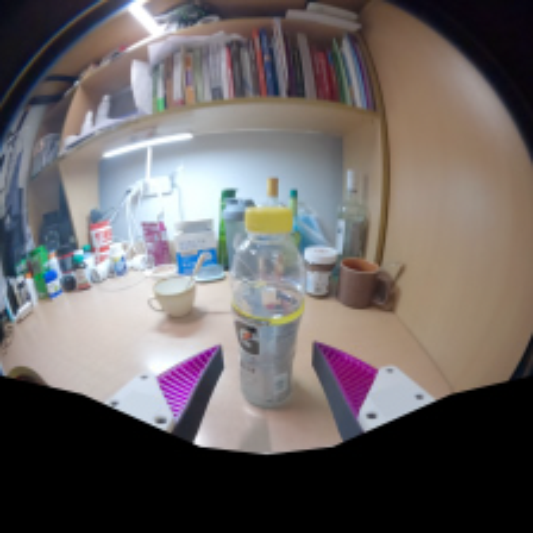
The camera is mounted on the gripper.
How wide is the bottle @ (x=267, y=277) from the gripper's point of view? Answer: 6.4 centimetres
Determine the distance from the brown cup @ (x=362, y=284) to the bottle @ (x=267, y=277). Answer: 34.4 centimetres
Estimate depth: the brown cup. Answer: 43.1 centimetres
